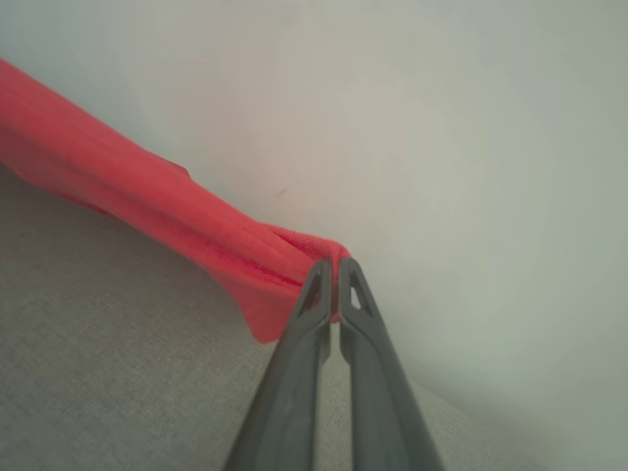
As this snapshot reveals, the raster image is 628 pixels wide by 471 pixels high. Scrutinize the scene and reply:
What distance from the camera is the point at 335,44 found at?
0.940ft

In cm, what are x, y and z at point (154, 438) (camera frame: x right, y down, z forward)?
(-7.9, 10.1, 15.8)

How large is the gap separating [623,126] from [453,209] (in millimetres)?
135

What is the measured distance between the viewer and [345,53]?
28.6 centimetres

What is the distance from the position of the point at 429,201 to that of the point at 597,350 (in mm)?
223

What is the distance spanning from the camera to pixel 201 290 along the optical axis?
9.60 inches

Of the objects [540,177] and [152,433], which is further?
[540,177]

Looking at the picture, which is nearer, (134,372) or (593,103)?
(134,372)

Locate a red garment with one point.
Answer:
[125, 177]

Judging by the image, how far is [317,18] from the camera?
11.19 inches

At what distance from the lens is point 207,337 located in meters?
0.213

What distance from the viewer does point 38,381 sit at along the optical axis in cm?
16.1

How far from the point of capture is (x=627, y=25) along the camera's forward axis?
0.189 meters

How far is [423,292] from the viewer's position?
1.114 ft

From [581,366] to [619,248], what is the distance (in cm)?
13.4

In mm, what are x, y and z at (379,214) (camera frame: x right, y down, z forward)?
(68, -22, 330)

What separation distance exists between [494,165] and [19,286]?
1.119 ft

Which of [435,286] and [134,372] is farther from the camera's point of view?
[435,286]
